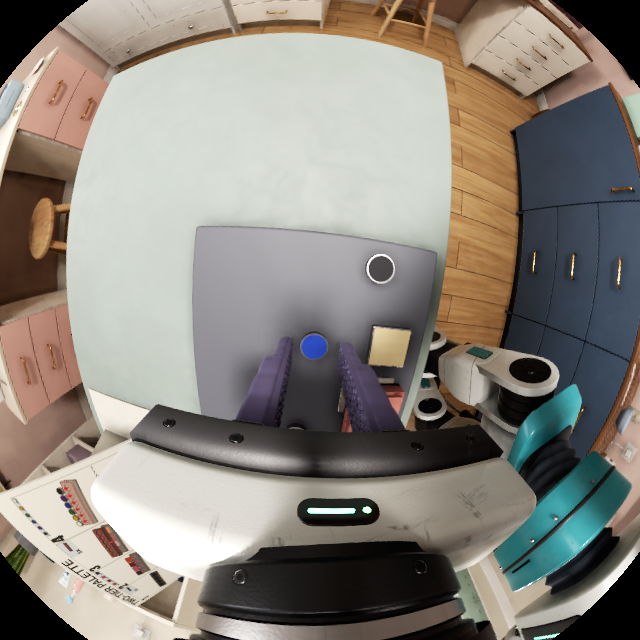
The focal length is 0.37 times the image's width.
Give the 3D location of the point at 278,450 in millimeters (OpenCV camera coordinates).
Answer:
(-12, 38, 62)

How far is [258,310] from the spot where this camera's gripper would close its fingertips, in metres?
0.067

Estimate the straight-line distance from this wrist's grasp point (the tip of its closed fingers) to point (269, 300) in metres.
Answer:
0.064

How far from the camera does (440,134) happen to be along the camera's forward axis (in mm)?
189

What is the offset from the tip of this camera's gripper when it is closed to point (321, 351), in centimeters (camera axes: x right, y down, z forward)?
(0.5, 0.1, 1.4)

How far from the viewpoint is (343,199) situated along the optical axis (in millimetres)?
209

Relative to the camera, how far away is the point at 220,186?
20.0 centimetres

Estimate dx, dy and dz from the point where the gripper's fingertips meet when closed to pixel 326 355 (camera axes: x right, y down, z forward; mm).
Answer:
(10, 6, 25)

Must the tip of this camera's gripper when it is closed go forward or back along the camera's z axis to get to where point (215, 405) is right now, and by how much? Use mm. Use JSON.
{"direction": "forward", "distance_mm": 37}

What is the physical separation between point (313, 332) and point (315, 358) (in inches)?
0.98

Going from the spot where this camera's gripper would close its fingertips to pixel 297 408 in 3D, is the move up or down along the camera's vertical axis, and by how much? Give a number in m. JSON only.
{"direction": "down", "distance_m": 0.067}

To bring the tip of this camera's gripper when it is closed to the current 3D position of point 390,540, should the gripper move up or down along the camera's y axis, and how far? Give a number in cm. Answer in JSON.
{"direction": "down", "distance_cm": 1.9}

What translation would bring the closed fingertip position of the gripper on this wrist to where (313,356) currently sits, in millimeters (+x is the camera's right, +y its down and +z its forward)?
(-2, 6, 15)

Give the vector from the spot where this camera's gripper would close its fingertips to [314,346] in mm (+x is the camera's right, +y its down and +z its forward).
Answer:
(-1, -4, 13)

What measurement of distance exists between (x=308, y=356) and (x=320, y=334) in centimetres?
2.4

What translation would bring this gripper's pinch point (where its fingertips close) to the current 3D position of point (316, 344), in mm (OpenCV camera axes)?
(1, -6, 13)

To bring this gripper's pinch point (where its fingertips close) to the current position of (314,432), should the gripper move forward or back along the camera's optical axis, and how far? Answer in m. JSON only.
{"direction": "back", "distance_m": 0.134}

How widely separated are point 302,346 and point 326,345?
2.2 centimetres

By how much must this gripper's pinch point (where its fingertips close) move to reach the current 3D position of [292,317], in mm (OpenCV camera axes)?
(-22, -31, 15)

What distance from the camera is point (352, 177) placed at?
0.204 m
